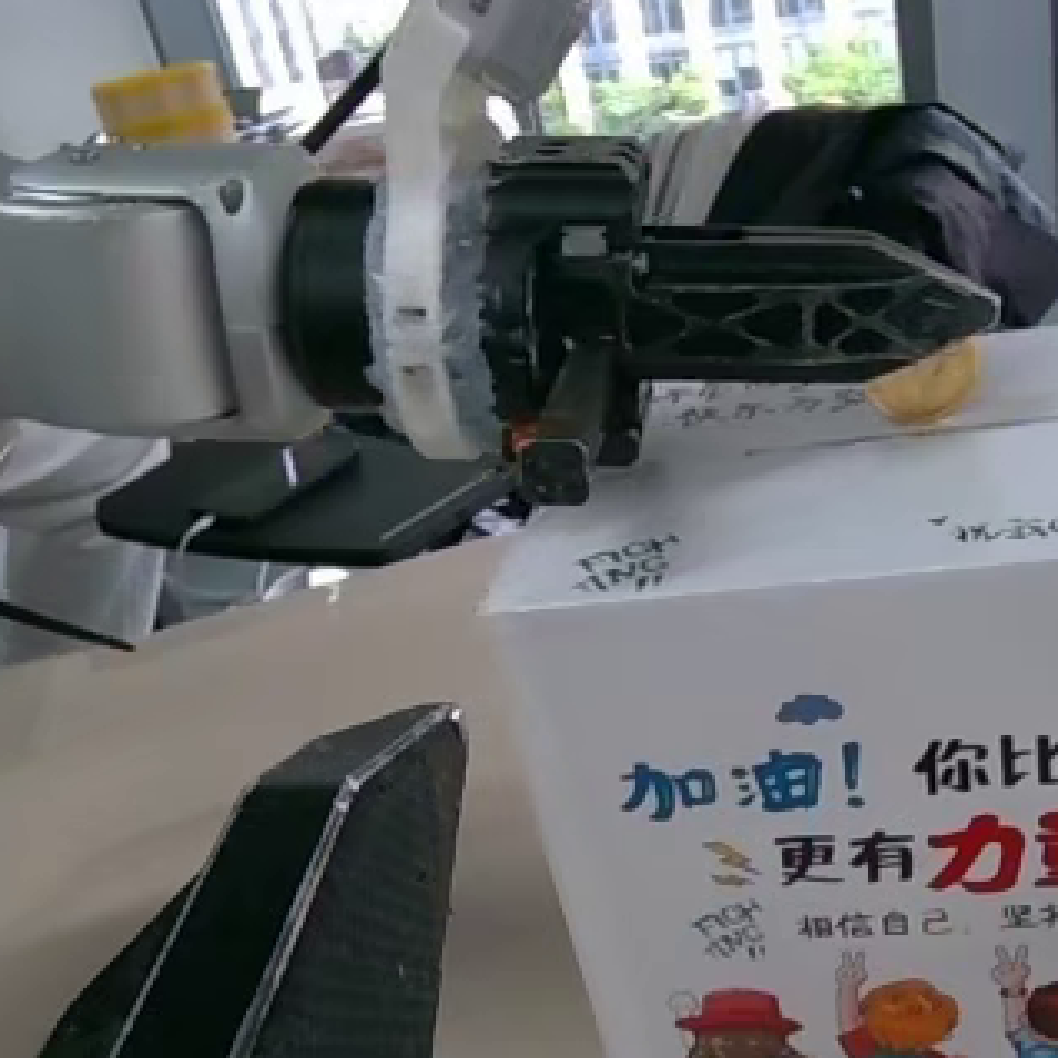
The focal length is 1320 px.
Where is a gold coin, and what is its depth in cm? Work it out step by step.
Pixel: (923, 377)
Endpoints: (881, 413), (984, 367)
Span in pixels = sqrt((984 - 881)^2 + (413 - 367)^2) = 113 px
Physical span: about 2.4 cm
Depth = focal length * physical span / span in pixels = 1320 * 2.4 / 113 = 28.0 cm
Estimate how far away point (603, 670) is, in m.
0.235
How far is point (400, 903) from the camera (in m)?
0.085
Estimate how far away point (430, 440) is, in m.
0.270
